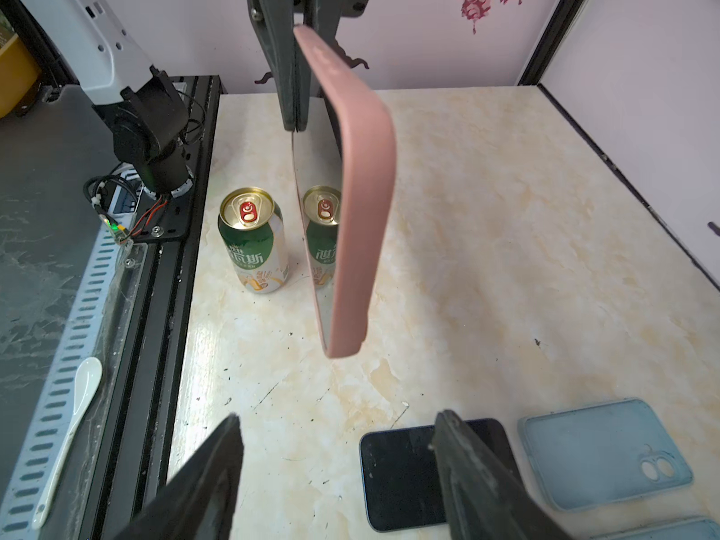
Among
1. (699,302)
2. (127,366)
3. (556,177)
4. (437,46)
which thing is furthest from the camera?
(437,46)

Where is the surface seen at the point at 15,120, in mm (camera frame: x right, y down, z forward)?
(-607, -245, 481)

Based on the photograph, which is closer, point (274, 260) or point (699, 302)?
point (274, 260)

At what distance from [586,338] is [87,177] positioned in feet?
2.40

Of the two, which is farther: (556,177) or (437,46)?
(437,46)

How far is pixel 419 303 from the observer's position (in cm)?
39.2

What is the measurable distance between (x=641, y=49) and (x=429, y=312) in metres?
0.59

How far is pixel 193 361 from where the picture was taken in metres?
0.32

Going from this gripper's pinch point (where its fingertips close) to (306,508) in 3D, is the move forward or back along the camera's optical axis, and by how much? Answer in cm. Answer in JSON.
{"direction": "forward", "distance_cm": 17.7}

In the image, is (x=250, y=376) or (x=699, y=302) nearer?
(x=250, y=376)

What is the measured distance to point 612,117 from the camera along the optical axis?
0.60m

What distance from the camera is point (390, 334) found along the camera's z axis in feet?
1.20

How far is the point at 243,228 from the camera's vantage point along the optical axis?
0.928 ft

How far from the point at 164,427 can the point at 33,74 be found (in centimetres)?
68.0

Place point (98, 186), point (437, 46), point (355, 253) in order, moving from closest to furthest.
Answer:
point (355, 253) → point (98, 186) → point (437, 46)

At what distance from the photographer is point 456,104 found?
64.6cm

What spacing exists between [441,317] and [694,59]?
1.786 ft

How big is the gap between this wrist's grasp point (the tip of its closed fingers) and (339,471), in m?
0.23

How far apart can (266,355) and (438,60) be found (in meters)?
0.72

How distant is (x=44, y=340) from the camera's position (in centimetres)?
31.1

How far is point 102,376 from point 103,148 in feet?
1.23

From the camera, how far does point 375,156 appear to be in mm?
59

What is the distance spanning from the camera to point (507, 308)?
40.3cm

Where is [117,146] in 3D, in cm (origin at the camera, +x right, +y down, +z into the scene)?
(-28.9, -13.7, 33.5)

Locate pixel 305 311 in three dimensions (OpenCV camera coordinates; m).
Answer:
(-0.069, 0.047, 0.369)

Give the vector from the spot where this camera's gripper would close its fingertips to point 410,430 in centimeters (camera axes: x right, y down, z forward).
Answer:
(5.5, 10.1, 21.3)

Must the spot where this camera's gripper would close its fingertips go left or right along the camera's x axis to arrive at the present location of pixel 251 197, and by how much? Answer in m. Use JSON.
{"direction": "left", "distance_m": 0.107}
